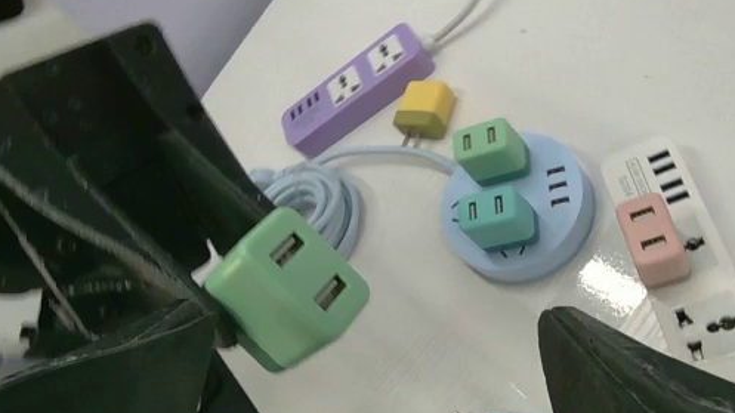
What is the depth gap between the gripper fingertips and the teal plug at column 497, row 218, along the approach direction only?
15.9cm
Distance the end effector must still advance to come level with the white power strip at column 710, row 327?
8.5cm
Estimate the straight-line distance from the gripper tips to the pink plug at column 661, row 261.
21.1cm
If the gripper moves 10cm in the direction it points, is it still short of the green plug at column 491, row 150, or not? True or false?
true
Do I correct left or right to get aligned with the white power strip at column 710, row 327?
right
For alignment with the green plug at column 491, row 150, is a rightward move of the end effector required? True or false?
true
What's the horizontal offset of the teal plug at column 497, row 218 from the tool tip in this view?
right 7.3cm
